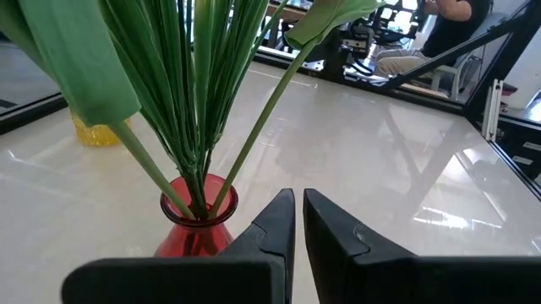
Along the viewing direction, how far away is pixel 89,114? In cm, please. Roughly 6.8 cm.
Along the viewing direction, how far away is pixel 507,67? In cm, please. Roughly 63.0 cm.
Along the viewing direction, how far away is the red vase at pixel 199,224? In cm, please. Roughly 14.9 cm.
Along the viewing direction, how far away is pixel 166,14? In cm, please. Roughly 10.0 cm.
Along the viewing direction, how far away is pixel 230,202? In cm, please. Roughly 16.2 cm.
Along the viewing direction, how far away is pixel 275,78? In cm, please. Roughly 66.5 cm.
